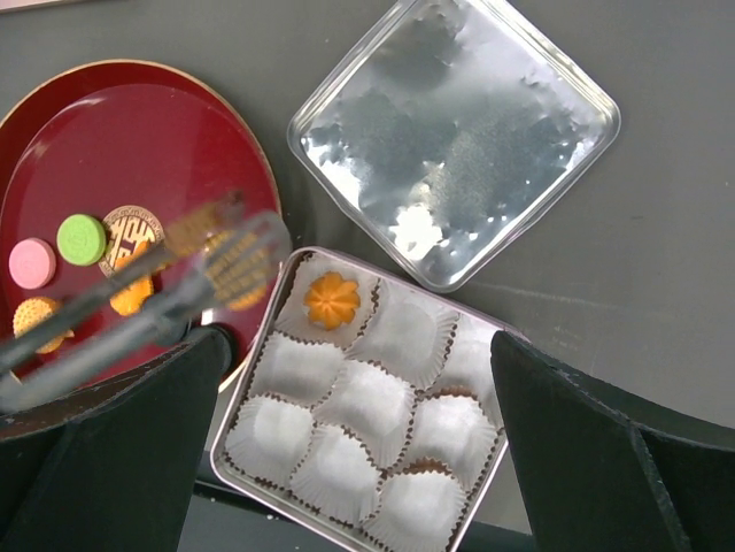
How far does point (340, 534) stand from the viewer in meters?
0.320

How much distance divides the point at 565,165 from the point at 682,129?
0.267 ft

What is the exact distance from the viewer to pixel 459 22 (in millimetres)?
335

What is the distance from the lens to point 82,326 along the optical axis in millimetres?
399

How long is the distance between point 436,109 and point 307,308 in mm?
181

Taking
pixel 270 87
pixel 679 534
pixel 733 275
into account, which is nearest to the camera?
pixel 679 534

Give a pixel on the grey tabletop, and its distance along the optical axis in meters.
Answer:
[666,265], 0.315 meters

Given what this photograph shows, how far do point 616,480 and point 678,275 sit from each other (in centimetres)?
29.7

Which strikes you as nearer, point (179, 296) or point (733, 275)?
point (179, 296)

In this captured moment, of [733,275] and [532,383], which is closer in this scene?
[532,383]

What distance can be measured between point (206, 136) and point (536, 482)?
0.360 m

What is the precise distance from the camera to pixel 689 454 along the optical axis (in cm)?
6.0

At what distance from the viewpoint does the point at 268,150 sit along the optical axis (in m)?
0.368

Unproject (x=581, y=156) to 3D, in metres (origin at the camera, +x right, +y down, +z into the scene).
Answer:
(0.154, -0.088, 0.321)

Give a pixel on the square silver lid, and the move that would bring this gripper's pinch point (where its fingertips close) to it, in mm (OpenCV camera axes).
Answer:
(454, 132), offset (69, -131, 189)

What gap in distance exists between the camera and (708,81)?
30.7 centimetres

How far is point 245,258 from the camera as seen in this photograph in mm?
242

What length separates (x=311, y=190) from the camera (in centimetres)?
36.1

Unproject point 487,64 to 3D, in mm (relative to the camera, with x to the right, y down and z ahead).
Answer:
(89, -159, 332)
